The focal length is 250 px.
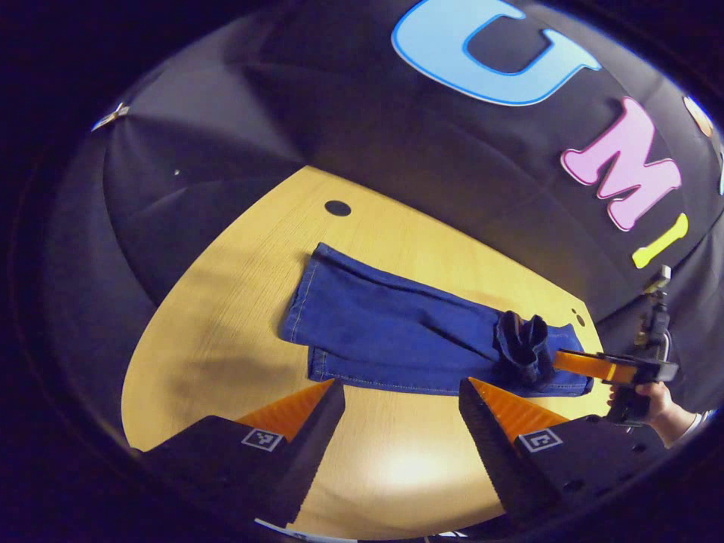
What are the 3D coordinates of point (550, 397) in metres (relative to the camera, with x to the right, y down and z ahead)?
(0.363, 0.290, 0.306)

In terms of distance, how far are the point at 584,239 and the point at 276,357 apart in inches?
28.12

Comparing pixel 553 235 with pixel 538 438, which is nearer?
pixel 538 438

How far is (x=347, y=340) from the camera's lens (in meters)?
0.28

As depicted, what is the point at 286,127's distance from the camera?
15.39 inches

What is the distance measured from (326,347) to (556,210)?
1.796ft

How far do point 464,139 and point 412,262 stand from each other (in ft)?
0.91

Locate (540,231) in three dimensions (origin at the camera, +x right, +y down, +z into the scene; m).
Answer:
(0.419, -0.115, 0.453)

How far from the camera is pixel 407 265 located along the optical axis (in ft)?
1.36

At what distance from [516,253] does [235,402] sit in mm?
675

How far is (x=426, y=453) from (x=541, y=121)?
0.60 meters

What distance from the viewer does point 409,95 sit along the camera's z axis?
0.29m

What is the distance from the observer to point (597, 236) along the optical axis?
390 millimetres

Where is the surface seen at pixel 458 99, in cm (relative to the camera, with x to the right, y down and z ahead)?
(13.9, -32.5, 27.7)

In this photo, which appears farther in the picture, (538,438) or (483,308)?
(483,308)

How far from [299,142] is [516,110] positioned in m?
0.42

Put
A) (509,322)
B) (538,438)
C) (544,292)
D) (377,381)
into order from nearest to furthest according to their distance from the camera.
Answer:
(538,438), (377,381), (509,322), (544,292)

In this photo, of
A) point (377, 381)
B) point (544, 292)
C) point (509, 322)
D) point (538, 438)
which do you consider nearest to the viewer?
point (538, 438)

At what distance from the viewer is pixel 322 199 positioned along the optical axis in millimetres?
451

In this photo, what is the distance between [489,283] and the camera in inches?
18.36

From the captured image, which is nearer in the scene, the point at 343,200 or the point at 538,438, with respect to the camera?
the point at 538,438

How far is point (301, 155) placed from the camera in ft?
1.51

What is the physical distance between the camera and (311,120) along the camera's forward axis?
373 millimetres
